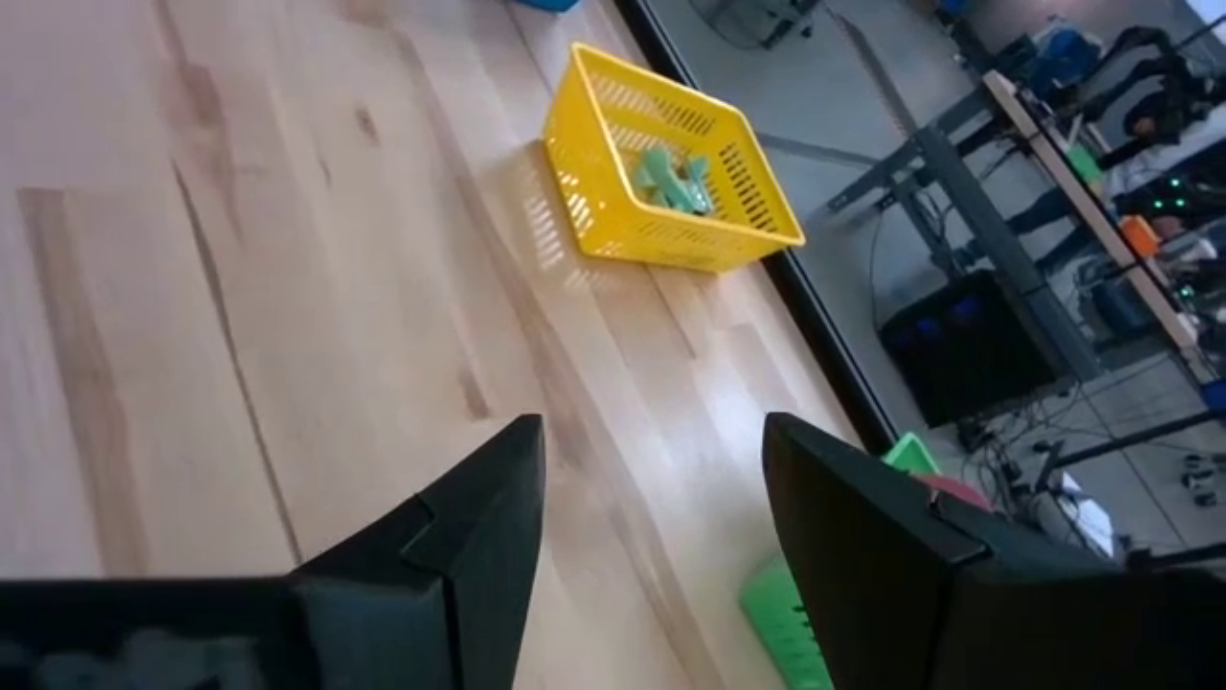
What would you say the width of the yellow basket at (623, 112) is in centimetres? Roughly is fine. 17
